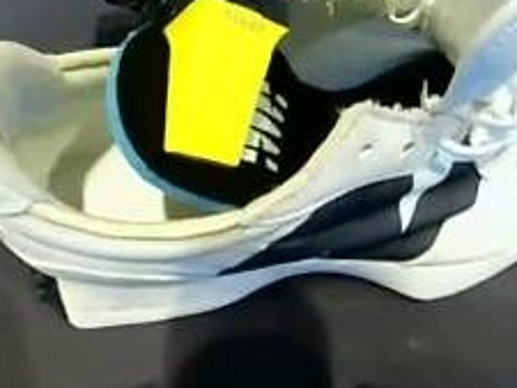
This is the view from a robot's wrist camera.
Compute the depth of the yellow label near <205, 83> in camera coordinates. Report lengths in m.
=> 0.113
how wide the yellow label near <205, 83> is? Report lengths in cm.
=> 2.4
